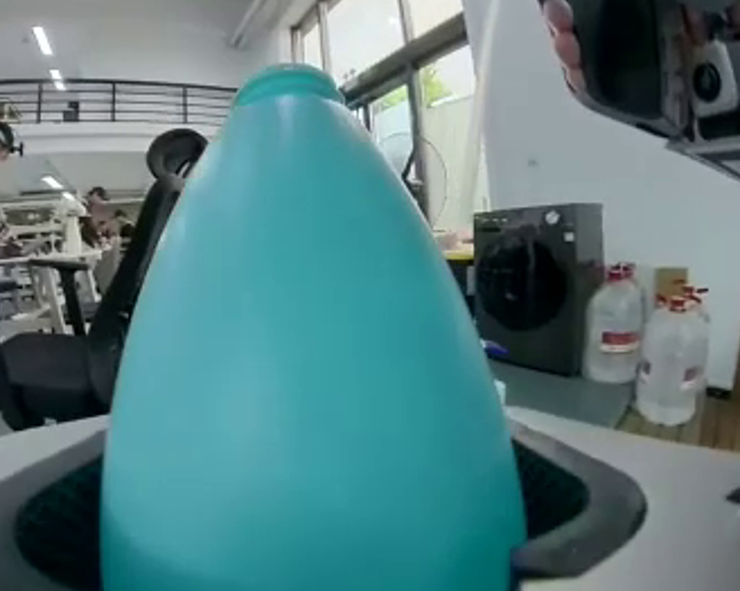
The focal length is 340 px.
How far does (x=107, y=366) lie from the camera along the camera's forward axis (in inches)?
26.69

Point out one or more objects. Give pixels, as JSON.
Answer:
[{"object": "bottle", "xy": [307, 463]}]

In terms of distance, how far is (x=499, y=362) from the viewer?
1726 mm

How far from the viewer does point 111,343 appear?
0.685 metres

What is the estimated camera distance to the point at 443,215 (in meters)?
3.143
